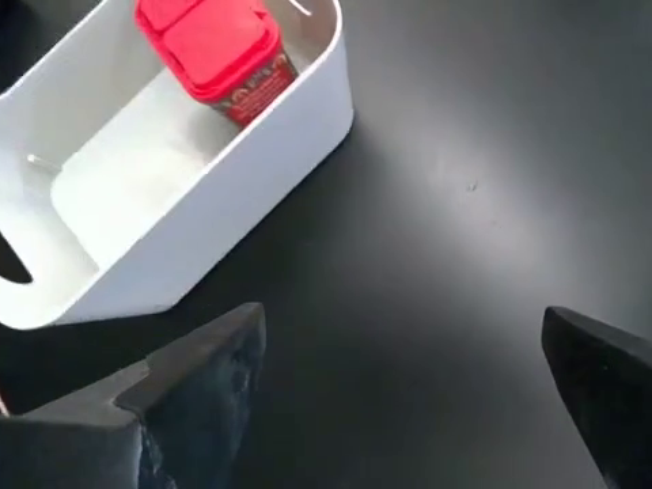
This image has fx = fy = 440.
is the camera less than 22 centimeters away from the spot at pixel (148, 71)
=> no
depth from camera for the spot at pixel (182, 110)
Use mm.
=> 285 millimeters
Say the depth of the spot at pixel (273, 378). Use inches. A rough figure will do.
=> 10 inches
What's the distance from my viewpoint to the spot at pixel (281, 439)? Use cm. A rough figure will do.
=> 23 centimeters
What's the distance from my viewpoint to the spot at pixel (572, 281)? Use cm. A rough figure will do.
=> 21 centimeters
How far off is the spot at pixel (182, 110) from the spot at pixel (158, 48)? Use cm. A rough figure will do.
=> 9 centimeters
